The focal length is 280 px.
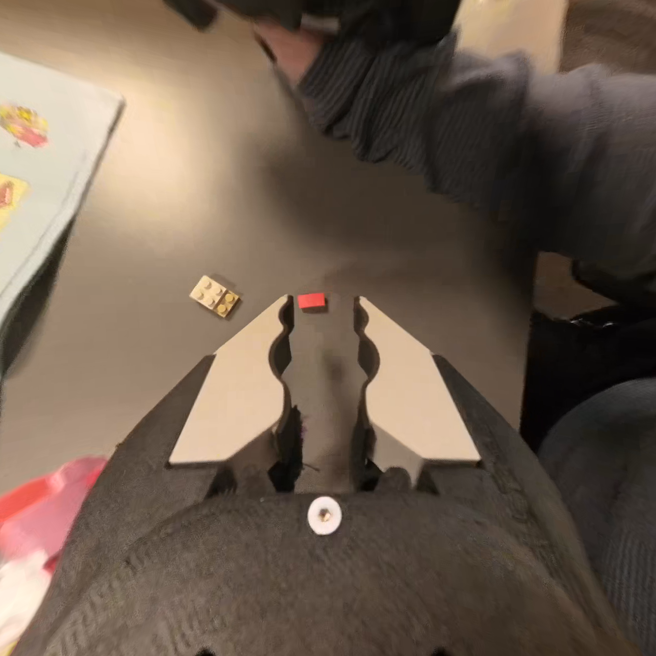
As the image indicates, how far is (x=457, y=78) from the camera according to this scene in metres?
0.143

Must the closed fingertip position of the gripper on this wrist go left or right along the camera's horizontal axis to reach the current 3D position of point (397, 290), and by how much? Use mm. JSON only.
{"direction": "right", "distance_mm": 48}

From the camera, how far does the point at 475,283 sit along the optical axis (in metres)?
0.197

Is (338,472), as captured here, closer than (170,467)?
No

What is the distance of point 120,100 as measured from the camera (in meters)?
0.182

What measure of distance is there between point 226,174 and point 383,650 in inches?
8.76

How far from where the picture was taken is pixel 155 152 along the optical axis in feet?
0.599

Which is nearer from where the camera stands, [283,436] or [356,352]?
[283,436]

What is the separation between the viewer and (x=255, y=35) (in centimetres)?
17.9

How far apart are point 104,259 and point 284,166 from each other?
13.1 centimetres

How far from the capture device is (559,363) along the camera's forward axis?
28.8 centimetres

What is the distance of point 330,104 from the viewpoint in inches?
6.13

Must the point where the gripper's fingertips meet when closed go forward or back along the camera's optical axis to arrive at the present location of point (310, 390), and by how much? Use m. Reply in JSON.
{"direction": "forward", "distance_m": 0.026}

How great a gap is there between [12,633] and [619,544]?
29.6 cm

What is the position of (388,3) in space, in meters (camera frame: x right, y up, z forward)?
(0.025, 0.134, 0.114)

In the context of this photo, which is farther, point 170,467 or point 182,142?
point 182,142

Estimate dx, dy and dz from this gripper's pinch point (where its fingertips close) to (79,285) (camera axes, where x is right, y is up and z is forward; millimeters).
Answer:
(-153, 11, 17)

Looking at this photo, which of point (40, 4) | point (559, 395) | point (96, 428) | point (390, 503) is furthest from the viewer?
point (559, 395)

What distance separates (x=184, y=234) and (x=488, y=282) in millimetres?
212

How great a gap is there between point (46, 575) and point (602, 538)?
295 millimetres

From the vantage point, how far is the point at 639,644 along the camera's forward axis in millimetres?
151

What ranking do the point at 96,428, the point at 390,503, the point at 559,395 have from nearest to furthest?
the point at 390,503 → the point at 96,428 → the point at 559,395

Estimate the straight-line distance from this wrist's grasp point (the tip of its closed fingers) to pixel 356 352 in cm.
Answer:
4.8

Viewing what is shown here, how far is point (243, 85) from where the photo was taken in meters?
0.193

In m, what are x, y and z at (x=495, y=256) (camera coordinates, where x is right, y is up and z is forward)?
(0.122, 0.052, 0.200)

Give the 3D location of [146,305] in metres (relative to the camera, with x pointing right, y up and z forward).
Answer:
(-0.114, 0.014, 0.172)

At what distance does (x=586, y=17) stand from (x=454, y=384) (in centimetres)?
179.1
